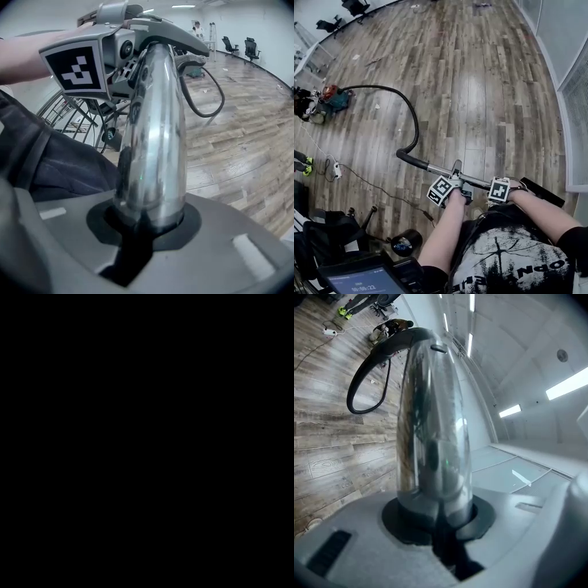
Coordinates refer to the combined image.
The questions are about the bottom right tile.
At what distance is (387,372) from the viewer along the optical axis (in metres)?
1.419

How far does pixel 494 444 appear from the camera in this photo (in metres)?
4.079

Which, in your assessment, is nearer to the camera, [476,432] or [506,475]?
[506,475]

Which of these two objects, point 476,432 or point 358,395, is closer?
point 358,395

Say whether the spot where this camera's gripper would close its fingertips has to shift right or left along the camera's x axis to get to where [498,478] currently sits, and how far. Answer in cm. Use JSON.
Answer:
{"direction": "right", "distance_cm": 115.6}

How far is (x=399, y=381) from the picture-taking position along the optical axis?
1.934 m

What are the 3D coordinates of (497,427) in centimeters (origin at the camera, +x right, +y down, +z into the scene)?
(281.4, -67.2, 401.1)

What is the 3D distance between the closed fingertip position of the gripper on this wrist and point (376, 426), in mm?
1165

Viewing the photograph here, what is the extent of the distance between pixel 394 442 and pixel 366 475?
2.117 ft

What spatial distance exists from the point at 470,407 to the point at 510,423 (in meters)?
2.125

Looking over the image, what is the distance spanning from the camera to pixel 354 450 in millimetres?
572

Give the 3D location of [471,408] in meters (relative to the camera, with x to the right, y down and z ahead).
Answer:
(1.593, -1.693, 4.340)

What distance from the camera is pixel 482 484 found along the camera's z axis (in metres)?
1.554

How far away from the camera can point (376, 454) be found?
0.809m

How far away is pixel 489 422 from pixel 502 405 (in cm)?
114.1

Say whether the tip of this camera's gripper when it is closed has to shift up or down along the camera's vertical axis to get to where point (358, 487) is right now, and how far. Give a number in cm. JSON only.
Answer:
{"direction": "down", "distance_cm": 34.0}

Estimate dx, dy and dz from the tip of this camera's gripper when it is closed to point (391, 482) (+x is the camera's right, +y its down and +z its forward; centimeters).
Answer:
(-58.6, 44.5, 78.1)

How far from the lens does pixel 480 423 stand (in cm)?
436.3

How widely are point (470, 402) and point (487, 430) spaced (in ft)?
5.677

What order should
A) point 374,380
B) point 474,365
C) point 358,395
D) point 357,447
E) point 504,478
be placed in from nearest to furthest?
1. point 357,447
2. point 358,395
3. point 374,380
4. point 504,478
5. point 474,365

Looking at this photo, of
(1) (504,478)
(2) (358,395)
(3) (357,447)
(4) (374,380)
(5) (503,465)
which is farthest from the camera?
(5) (503,465)

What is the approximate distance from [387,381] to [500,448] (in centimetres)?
414.3

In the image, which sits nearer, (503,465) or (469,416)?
(503,465)

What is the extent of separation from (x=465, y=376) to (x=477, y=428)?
9.788ft

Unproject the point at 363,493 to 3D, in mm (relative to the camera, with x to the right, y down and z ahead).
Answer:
(-660, 455, 515)

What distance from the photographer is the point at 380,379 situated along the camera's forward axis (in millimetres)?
1130

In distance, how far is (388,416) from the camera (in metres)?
1.204
